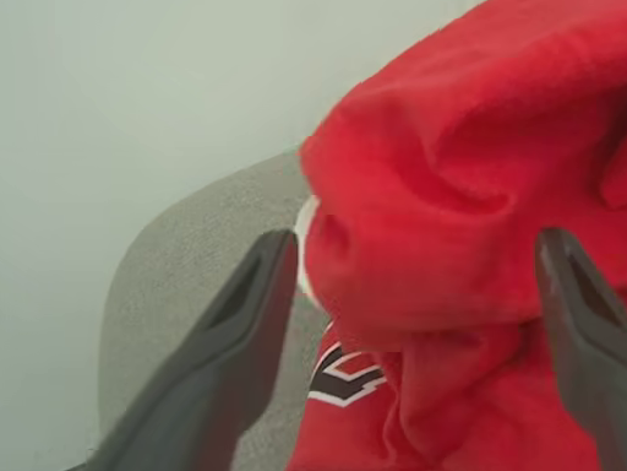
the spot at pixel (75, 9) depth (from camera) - 412 mm
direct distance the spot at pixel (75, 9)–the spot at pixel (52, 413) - 370 mm
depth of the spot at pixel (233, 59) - 450 mm
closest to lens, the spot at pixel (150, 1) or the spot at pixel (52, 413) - The spot at pixel (150, 1)
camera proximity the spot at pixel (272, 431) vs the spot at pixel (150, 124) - The spot at pixel (272, 431)
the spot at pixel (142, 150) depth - 479 mm
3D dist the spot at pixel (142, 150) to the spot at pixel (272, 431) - 305 mm
